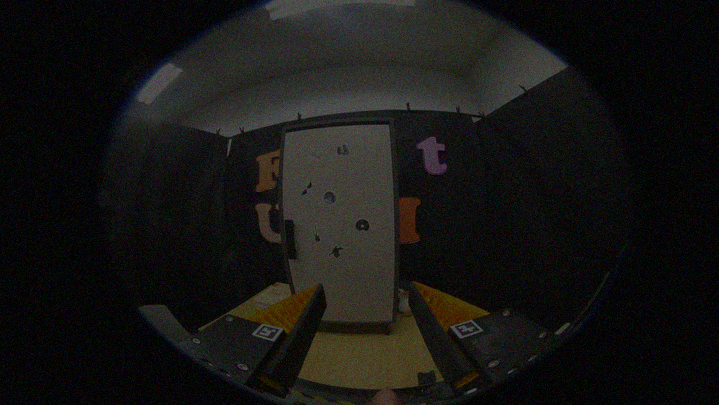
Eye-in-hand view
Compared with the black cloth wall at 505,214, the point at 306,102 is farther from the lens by 13.3 inches.
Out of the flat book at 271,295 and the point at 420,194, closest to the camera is the flat book at 271,295.
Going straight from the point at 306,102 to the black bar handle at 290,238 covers 53.2 inches.
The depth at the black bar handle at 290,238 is 21.3 inches.
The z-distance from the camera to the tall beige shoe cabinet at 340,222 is 22.1 inches.
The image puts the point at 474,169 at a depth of 40.2 inches.
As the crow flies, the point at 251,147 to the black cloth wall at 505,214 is 75.3 inches.
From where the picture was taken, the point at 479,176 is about 39.9 inches away.
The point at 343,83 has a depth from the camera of 48.0 inches.
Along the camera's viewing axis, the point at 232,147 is 48.0 inches out.
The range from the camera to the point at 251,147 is 47.4 inches.
